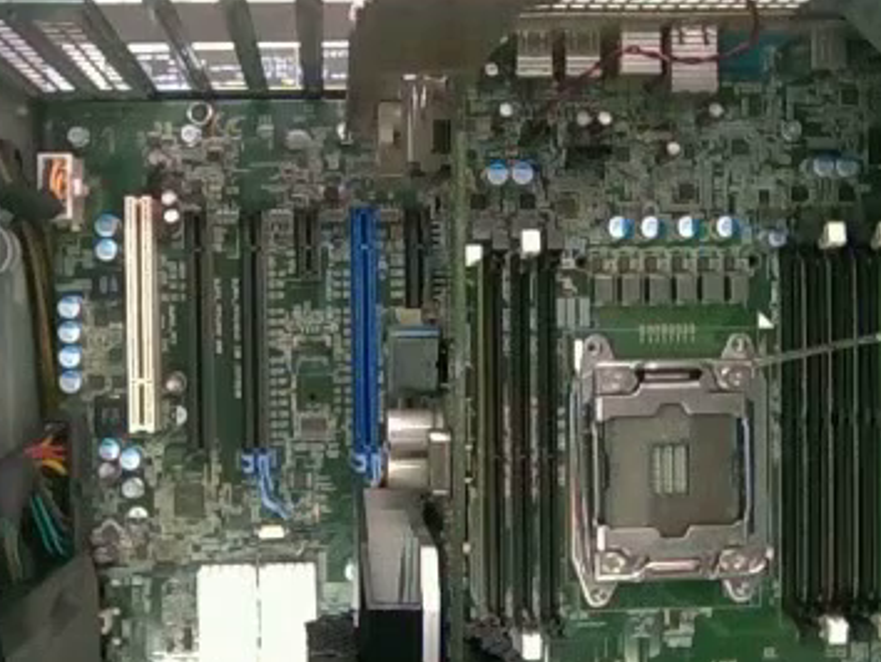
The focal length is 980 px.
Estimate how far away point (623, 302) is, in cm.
36.9
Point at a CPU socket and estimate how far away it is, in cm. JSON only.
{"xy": [668, 431], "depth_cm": 37.1}
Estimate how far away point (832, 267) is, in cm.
37.0
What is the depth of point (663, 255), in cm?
37.2
